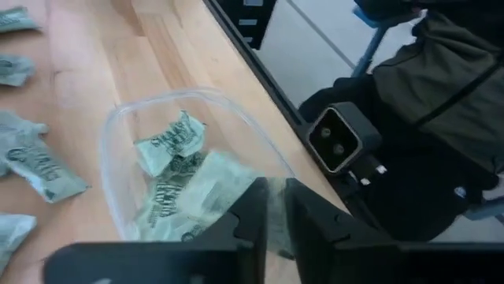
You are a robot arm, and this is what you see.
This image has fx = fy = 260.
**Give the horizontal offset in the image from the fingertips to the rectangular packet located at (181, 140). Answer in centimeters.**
5.8 centimetres left

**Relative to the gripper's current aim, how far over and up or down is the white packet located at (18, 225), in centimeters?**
13.8 centimetres left / 3.2 centimetres down

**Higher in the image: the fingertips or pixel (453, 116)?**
pixel (453, 116)

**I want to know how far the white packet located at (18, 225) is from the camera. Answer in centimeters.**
13.6 centimetres

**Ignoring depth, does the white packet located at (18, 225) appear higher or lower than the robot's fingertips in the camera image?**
lower

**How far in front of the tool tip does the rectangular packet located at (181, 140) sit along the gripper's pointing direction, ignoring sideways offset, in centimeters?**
6.2 centimetres

